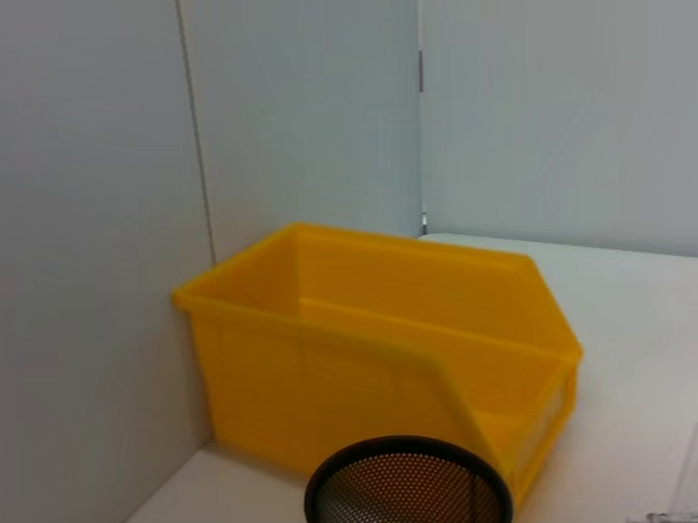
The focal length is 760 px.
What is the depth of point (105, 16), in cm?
40.1
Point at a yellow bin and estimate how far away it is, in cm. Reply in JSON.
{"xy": [398, 355], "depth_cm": 38.7}
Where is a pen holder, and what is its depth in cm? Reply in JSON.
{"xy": [408, 492], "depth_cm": 34.6}
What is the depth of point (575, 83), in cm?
74.5
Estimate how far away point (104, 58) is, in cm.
40.3
